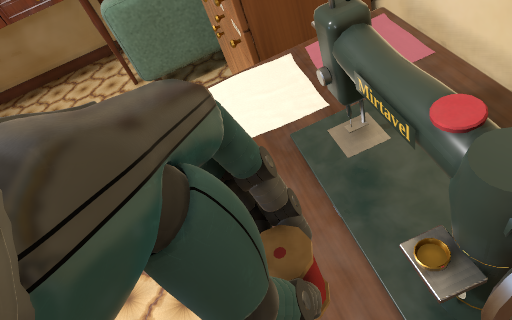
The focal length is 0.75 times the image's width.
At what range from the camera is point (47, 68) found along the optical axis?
9.257 feet

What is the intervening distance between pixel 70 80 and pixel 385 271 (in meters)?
2.873

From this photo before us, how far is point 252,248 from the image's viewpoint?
10.2 centimetres

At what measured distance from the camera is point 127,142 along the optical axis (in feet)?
0.262

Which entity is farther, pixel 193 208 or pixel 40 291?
pixel 193 208

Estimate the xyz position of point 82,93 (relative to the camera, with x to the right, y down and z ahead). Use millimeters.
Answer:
(-1168, -448, 2617)

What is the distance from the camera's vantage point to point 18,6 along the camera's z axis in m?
1.961

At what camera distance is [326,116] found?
652mm

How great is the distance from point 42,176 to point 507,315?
26.2cm

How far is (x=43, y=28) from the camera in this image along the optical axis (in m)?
2.645

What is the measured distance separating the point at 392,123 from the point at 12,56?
9.942ft

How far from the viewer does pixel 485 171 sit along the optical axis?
0.268m

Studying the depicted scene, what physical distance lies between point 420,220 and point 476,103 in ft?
0.674

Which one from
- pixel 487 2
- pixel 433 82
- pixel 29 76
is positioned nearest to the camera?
pixel 433 82

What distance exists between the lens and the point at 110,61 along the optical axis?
2.817 metres

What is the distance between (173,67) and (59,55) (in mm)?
1179

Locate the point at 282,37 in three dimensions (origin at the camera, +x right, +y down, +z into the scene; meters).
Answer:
(0.063, -0.293, 0.929)

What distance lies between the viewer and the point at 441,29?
0.743 metres

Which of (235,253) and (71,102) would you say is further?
(71,102)

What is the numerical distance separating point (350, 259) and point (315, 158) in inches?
6.74

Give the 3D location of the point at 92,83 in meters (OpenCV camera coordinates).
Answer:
(-1.124, -0.526, 2.671)

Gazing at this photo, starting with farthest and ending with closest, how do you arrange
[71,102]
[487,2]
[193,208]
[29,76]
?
[29,76], [71,102], [487,2], [193,208]

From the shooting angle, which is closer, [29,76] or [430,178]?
[430,178]
